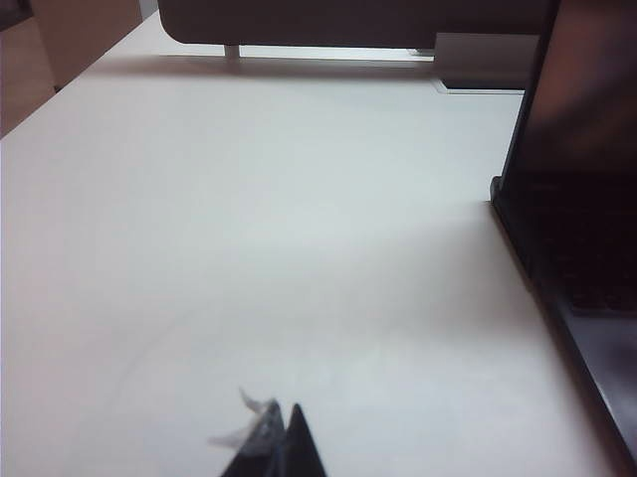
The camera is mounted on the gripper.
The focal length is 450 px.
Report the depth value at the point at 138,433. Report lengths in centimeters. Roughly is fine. The depth is 22 cm.
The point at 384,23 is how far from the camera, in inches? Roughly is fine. Looks like 28 in.
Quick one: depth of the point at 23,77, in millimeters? I'd estimate 2794 mm.
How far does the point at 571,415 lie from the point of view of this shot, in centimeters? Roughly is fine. Its depth is about 23 cm.
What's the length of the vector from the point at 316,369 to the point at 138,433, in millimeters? 94 mm or so.
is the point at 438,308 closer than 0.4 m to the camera yes
